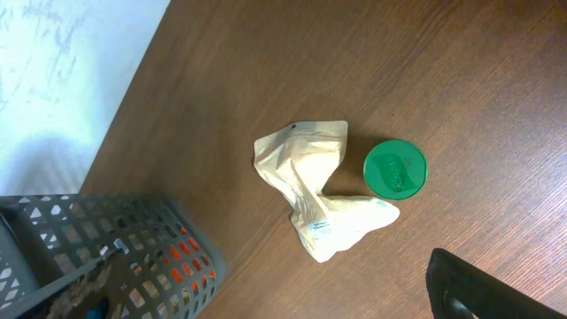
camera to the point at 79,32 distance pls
Around 46.2 centimetres.
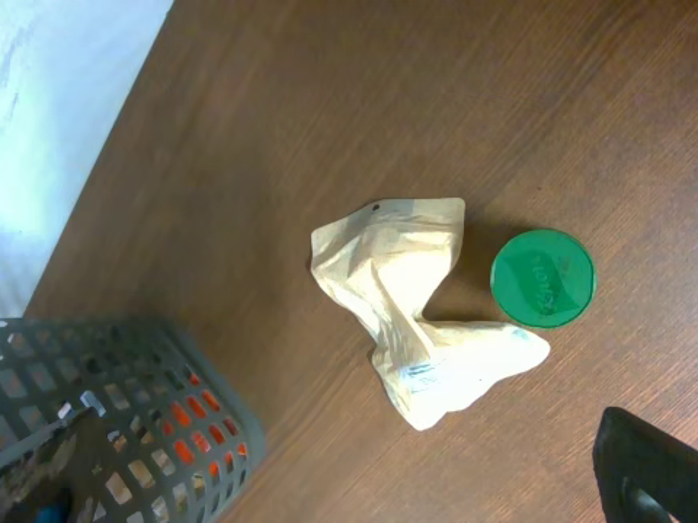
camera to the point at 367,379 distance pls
Around 45.4 centimetres.
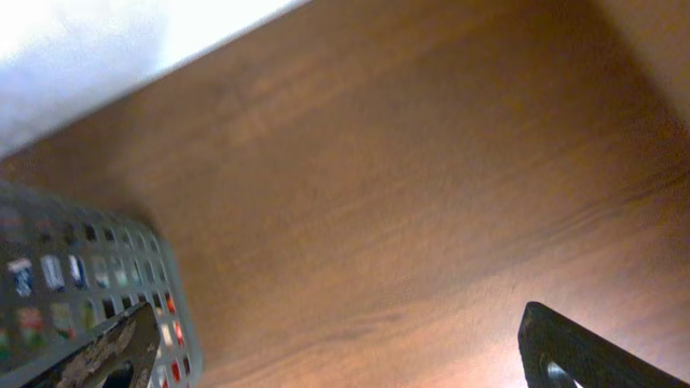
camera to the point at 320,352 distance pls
Around 39.5 centimetres.
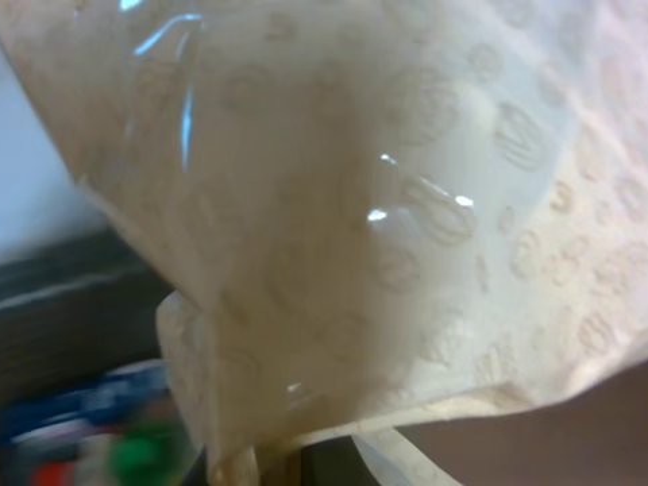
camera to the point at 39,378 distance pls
Around 54.7 centimetres.
